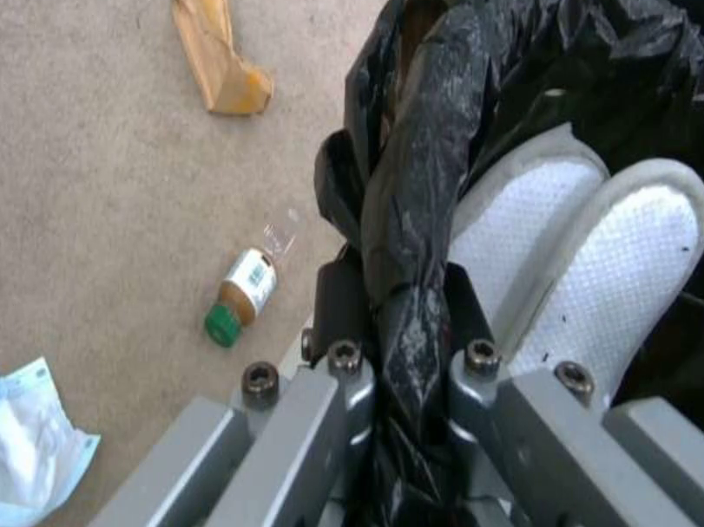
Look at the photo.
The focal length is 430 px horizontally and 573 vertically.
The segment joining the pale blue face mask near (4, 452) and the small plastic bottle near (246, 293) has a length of 24.3 centimetres.
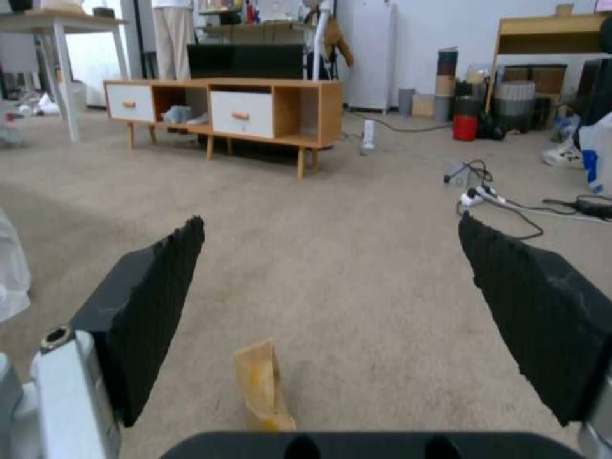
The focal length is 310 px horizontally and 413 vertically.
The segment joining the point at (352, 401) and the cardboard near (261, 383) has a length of 18.0 centimetres.
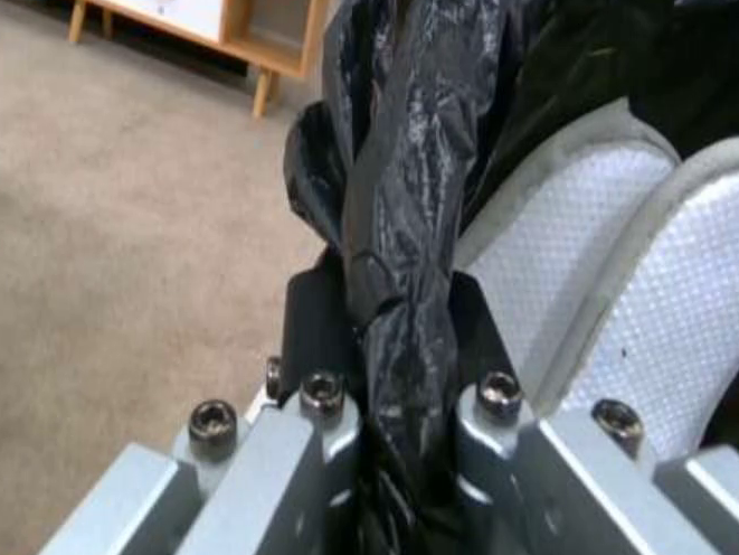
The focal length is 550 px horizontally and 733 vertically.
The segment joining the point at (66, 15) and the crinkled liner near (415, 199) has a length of 240.1 centimetres.
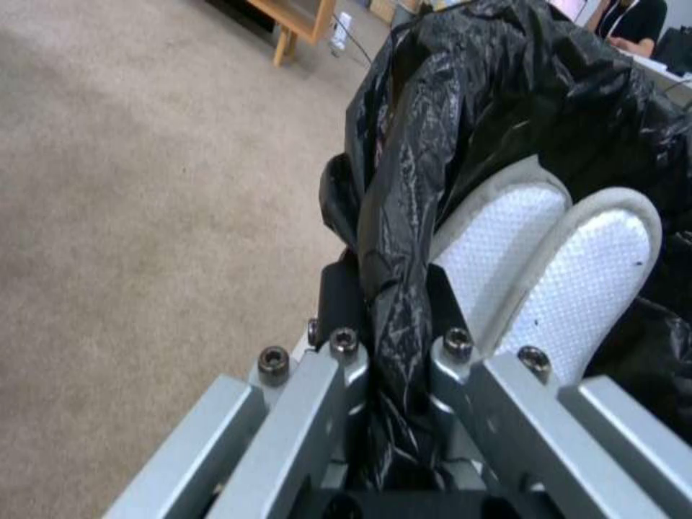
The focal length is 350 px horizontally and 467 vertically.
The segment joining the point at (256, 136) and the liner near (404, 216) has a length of 113.9 centimetres.
